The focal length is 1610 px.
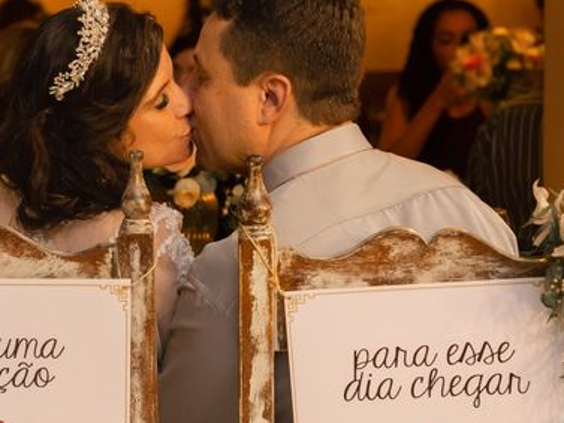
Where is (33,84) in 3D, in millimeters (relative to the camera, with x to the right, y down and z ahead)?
(-442, -226, 2844)

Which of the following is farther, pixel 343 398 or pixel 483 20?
pixel 483 20

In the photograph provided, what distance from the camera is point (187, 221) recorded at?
12.0 feet

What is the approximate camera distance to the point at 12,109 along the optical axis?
114 inches

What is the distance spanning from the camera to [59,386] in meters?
2.14

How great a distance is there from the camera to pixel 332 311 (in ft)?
7.08

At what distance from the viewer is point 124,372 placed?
2145 mm

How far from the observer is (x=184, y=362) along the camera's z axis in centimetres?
241

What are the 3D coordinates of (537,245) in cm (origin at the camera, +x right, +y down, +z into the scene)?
(36, 5, 224)

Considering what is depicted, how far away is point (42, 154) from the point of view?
9.18 feet

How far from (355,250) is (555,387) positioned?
33 centimetres

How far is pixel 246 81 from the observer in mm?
2650

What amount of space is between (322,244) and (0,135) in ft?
2.46

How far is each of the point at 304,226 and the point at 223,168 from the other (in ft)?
1.09

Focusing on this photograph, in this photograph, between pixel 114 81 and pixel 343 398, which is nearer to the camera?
pixel 343 398

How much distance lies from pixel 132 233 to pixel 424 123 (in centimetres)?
419

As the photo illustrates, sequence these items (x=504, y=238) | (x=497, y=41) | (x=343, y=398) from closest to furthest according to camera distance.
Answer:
(x=343, y=398), (x=504, y=238), (x=497, y=41)

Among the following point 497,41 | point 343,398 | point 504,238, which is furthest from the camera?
point 497,41

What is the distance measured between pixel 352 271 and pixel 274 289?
109mm

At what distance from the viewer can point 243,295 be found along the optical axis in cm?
215

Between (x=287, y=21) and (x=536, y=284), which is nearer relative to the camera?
(x=536, y=284)

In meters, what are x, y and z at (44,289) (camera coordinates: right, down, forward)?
(-0.32, 0.10, 2.13)

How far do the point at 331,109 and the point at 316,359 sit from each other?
1.99 feet
